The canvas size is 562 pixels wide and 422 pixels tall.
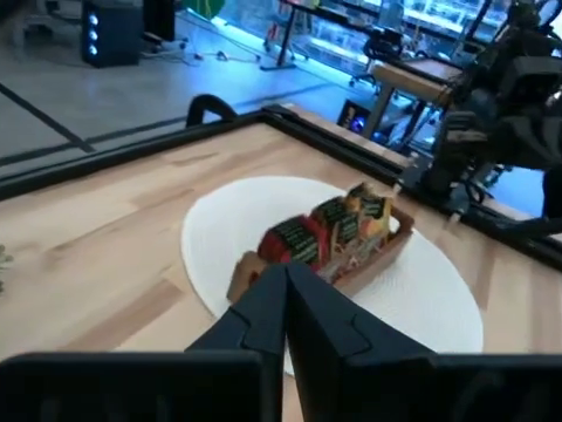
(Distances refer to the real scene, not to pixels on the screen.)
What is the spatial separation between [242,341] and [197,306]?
0.326 meters

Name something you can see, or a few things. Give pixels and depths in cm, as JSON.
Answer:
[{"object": "sachets", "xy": [326, 235], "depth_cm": 38.4}]

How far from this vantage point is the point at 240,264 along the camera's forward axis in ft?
1.144

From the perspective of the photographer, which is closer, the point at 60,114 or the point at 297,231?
the point at 297,231

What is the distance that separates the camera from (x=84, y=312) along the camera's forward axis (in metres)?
0.321

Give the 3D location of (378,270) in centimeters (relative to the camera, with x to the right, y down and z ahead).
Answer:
(11.6, 7.1, 46.4)

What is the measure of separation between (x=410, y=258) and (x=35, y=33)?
421.9cm

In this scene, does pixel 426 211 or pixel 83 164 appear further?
pixel 426 211

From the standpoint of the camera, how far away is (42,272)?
0.339m

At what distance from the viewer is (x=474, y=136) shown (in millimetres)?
563

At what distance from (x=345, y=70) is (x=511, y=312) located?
3915 millimetres

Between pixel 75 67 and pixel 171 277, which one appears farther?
pixel 75 67

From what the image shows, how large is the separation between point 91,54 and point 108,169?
3.199 metres

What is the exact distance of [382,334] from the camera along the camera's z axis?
6.6 cm

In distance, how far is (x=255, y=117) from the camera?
786mm

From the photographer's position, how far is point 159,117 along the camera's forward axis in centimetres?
276.3

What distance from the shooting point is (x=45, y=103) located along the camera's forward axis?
242.9 centimetres

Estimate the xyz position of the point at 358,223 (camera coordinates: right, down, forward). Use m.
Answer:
(0.085, 0.014, 0.425)
